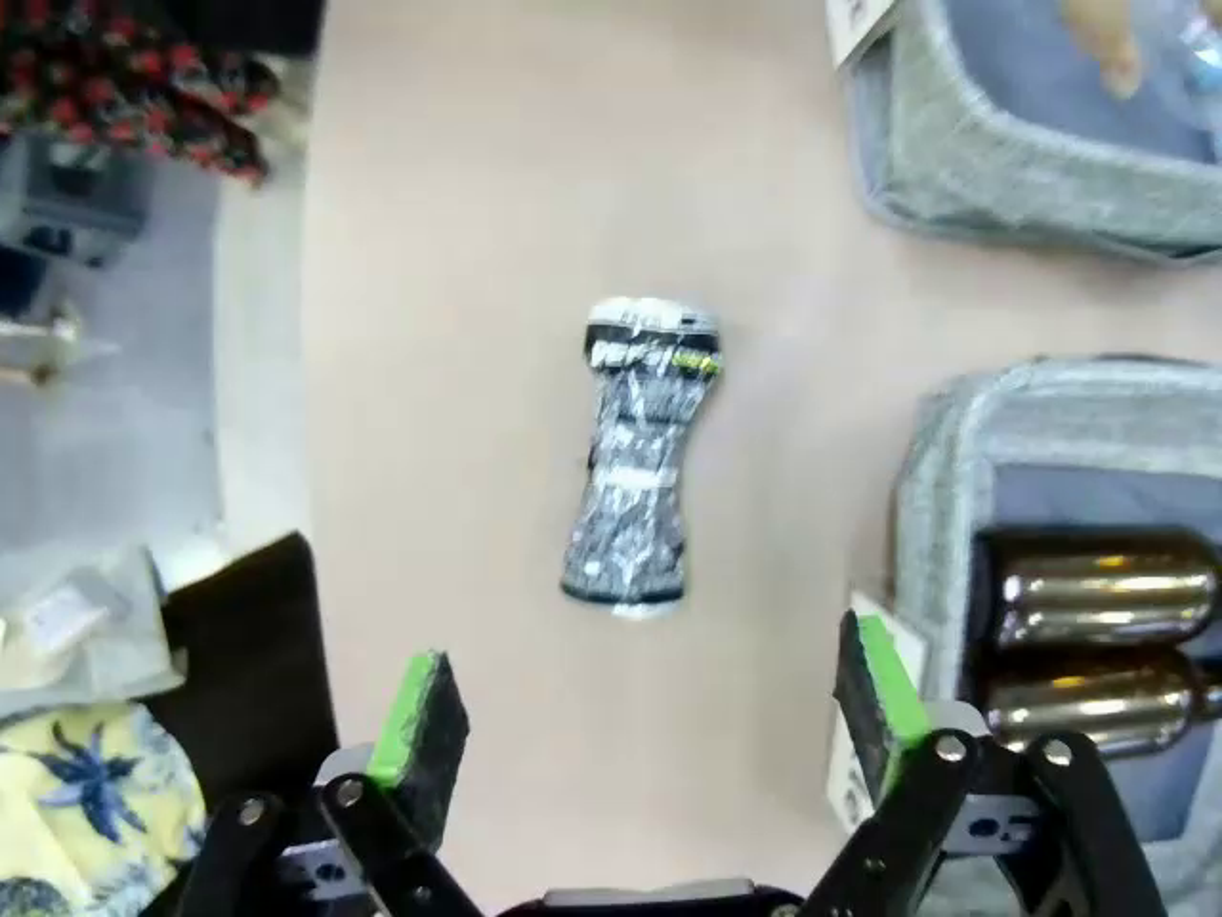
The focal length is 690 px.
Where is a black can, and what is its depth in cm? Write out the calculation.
Pixel: (644, 457)
Opposite edges: (626, 617), (658, 298)
Size in pixels = sqrt((658 - 626)^2 + (617 - 298)^2) = 321 px
Real size ≈ 12.8 cm
Depth = focal length * real size / size in pixels = 690 * 12.8 / 321 = 27.5 cm
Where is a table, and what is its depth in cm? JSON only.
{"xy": [480, 287], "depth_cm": 33.7}
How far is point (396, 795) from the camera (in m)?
0.098
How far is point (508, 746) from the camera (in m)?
0.358
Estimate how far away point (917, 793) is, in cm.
8.4
